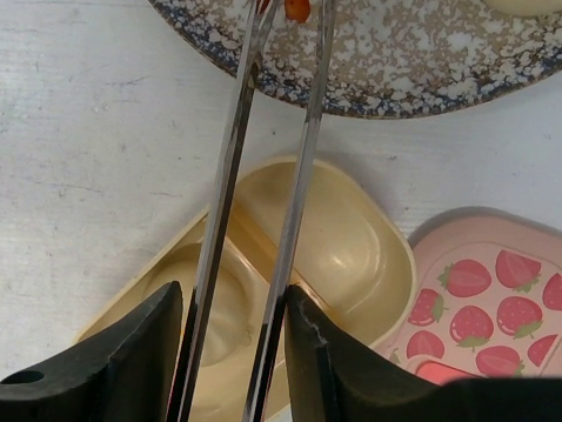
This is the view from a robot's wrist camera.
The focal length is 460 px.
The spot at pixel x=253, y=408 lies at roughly 5.0 inches from the camera.
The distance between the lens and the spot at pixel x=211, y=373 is 10.7 inches.
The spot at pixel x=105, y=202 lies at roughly 10.1 inches from the camera.
